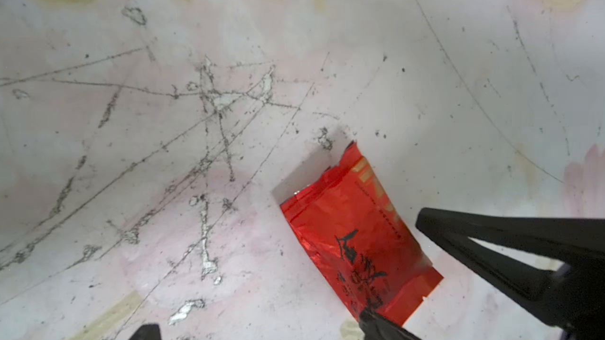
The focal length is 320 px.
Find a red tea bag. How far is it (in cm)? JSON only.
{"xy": [356, 238], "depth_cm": 16.4}
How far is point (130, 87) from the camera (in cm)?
13.8
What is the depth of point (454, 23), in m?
0.217
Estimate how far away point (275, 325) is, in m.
0.177
